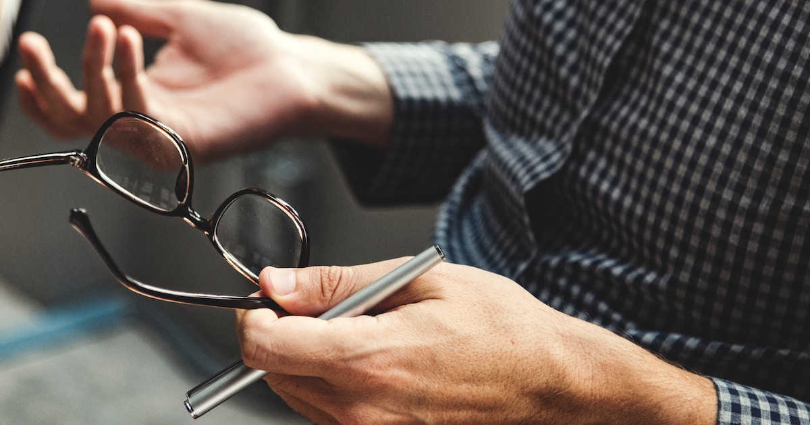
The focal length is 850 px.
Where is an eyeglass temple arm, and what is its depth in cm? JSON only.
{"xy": [160, 292], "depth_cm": 36.7}
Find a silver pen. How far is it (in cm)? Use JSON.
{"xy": [345, 308], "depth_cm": 37.5}
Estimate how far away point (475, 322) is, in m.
0.391
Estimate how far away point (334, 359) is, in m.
0.362
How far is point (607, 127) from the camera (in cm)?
55.8
